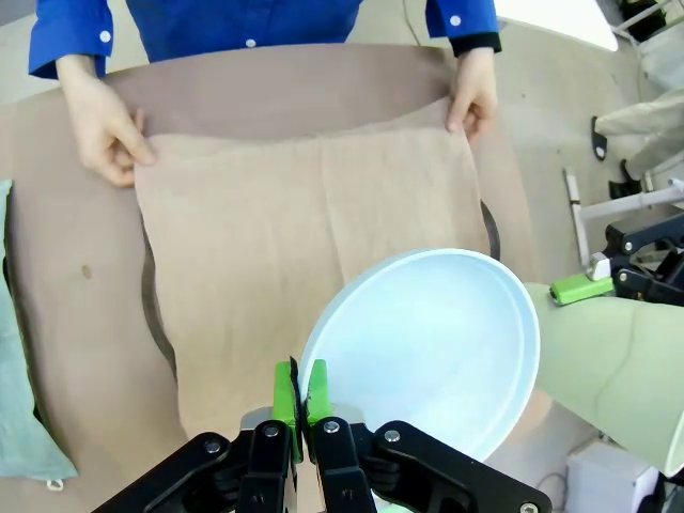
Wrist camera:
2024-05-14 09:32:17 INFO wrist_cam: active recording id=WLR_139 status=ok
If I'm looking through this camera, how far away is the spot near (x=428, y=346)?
Its depth is about 16.9 centimeters.

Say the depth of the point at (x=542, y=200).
Looks like 163.8 centimeters.

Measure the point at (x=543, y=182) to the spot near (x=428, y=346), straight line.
That's roughly 181.9 centimeters.

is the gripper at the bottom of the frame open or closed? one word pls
Closed

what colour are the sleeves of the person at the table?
Bright blue

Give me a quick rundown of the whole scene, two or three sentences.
A person is holding a beige cloth by its top corners over a brownish table surface. In the foreground, a black robot gripper with green tips is at the rim of a round, pale blue dish. There's a teal fabric item at the left edge, and a pale green object and another black and green arm on the right.

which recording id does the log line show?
WLR_139

